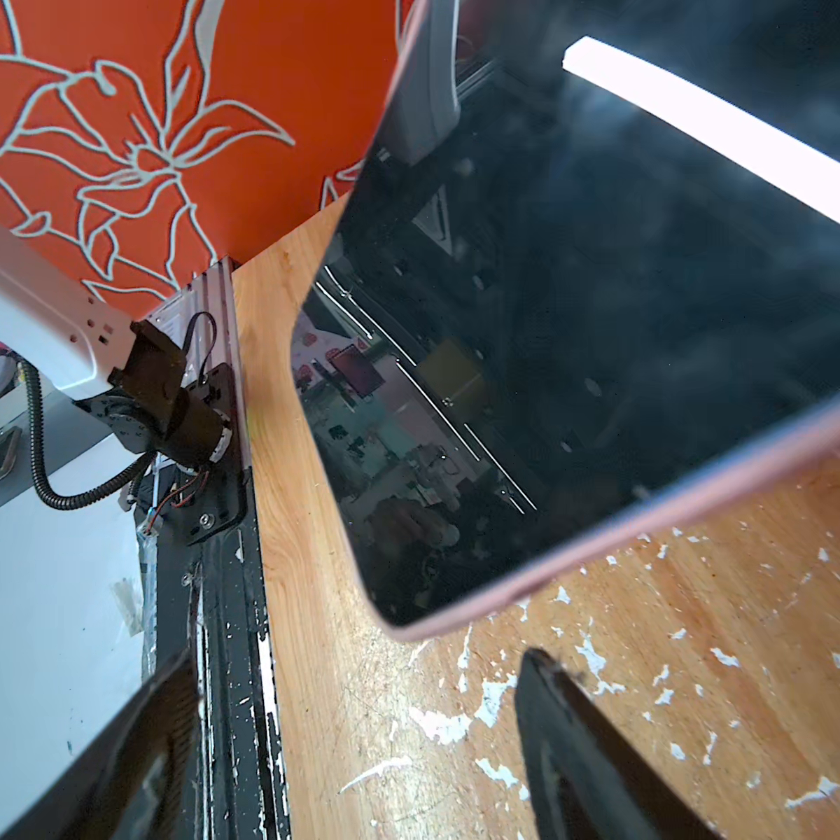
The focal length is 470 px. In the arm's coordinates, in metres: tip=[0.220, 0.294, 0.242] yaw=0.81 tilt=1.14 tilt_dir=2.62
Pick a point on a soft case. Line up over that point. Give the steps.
Soft case: at (718, 501)
Going straight down, the gripper lands at: (540, 730)
Offset right in the picture ≈ 0.061 m
Offset up in the picture ≈ 0.006 m
Picture right, in the arm's axes = (cos(yaw), sin(yaw)) = (cos(0.81), sin(0.81)) = (0.689, 0.724)
Picture up, in the arm's axes = (-sin(yaw), cos(yaw)) = (-0.724, 0.689)
Move = offset right × picture right + offset up × picture up = 0.061 × (0.689, 0.724) + 0.006 × (-0.724, 0.689) = (0.038, 0.048) m
Target = tip + move = (0.220, 0.294) + (0.038, 0.048) = (0.258, 0.342) m
Distance to move = √(0.038² + 0.048²) = 0.061 m
Lined up to begin with (within 0.02 m)? 0.061 ≥ 0.02, so no
